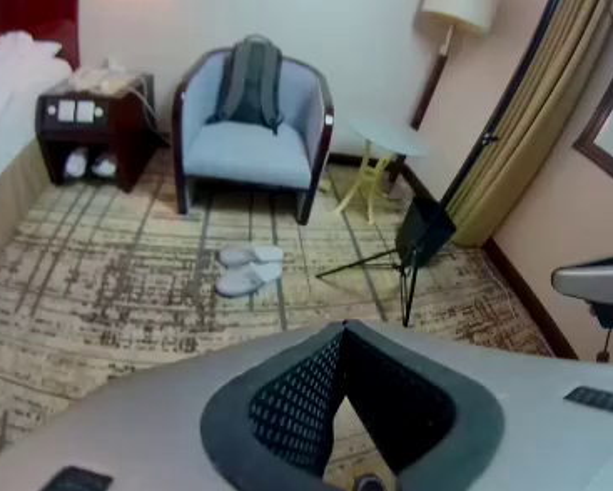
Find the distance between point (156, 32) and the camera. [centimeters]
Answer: Around 104.4 cm
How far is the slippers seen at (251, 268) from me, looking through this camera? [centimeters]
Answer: Around 111.1 cm
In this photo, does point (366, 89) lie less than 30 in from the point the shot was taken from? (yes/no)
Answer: No
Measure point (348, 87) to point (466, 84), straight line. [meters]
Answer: Around 0.829 m
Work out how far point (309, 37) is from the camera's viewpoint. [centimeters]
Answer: Around 118.6 cm
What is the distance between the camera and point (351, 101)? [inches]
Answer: Around 60.3 in
